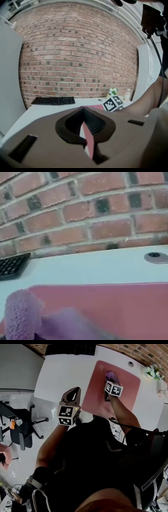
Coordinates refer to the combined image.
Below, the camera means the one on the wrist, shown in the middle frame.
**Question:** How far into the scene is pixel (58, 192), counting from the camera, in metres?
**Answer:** 0.321 m

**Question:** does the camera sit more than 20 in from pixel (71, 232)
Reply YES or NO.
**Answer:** NO

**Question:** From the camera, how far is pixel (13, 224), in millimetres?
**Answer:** 350 mm

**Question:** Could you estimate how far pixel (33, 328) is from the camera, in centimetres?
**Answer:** 8.2 cm

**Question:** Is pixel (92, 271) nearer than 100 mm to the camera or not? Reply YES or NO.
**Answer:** NO

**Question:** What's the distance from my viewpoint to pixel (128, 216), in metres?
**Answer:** 0.346 m

